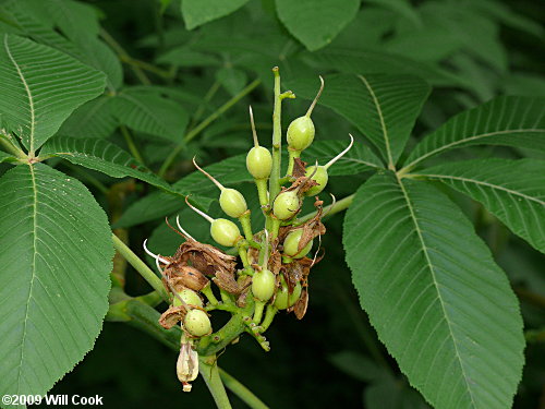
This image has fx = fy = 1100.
- What's the real length of the young fruit with pointed tip located at (258,165), longest dimension? Report lengths in mm. Tell me briefly.
- It's 43 millimetres long.
- What is the maximum extent of the unripe green capsule located at (303,127)? Report lengths in mm. Tell me briefly.
- I'd put the unripe green capsule located at (303,127) at 34 millimetres.
- Whats the length of the buckeye fruit cluster located at (255,251)
Report lengths in mm. Tell me briefly.
- Around 146 millimetres long.
- Tell me the width of the unripe green capsule located at (303,127) in the real world. Report lengths in mm. Tell me briefly.
- 12 millimetres wide.
- What's the grasp width for the green stem located at (276,140)? Report lengths in mm. Tell me briefly.
- Best guess: 4 millimetres.
- Based on this photo, what's the distance between the buckeye fruit cluster located at (255,251) and the green stem located at (276,140)? Report lengths in mm. Tell me briefly.
- That's roughly 51 millimetres.
- Width across the young fruit with pointed tip located at (258,165), please. Report lengths in mm. Tell me briefly.
- Close to 11 millimetres.
